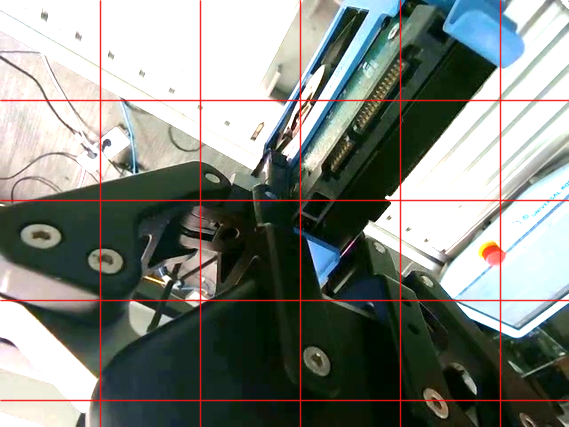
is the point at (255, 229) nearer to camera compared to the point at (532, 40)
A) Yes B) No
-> A
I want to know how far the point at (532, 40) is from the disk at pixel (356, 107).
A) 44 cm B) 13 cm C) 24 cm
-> A
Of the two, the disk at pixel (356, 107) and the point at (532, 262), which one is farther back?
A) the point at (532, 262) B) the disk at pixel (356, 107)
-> A
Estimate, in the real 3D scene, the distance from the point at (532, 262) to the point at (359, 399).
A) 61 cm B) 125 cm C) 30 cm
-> A
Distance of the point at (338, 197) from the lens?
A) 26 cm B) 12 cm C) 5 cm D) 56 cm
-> B
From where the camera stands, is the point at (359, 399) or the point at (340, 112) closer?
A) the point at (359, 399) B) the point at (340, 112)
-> A
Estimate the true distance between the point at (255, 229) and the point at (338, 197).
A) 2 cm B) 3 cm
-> B
